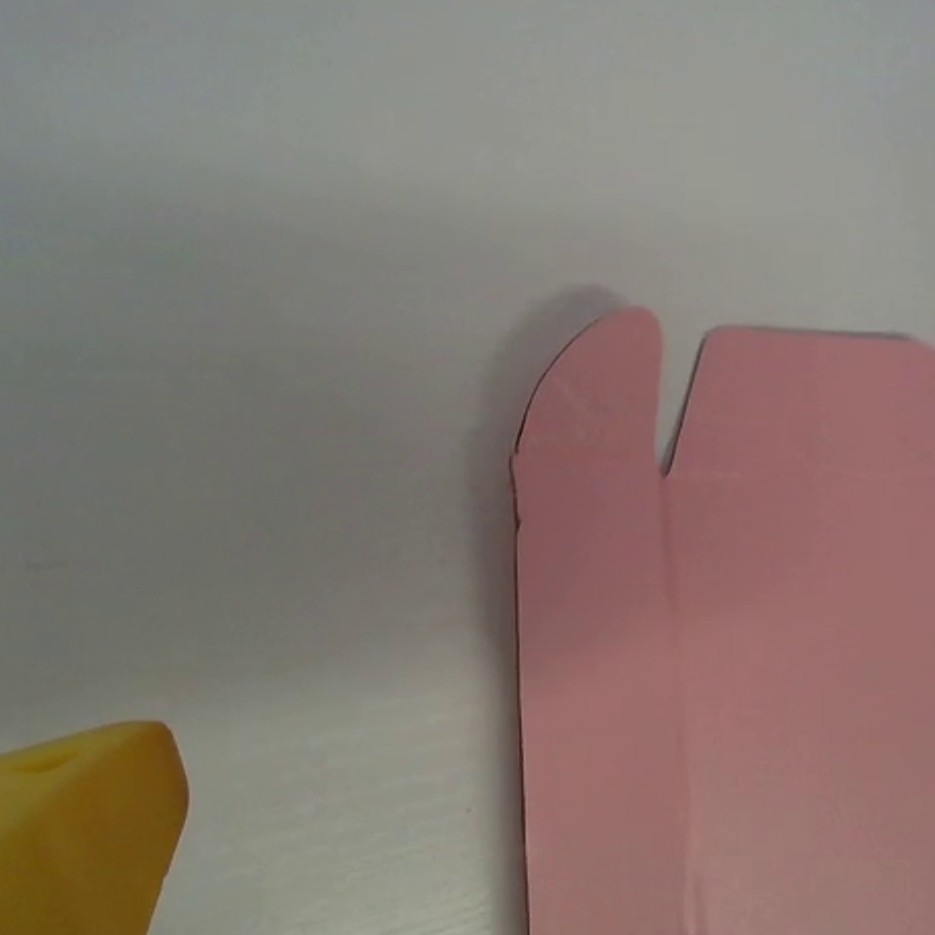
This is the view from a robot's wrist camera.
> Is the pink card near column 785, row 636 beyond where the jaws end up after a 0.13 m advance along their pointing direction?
no
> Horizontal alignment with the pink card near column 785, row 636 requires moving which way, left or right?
right
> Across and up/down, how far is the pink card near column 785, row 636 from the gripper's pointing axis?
0.046 m right / 0.049 m down
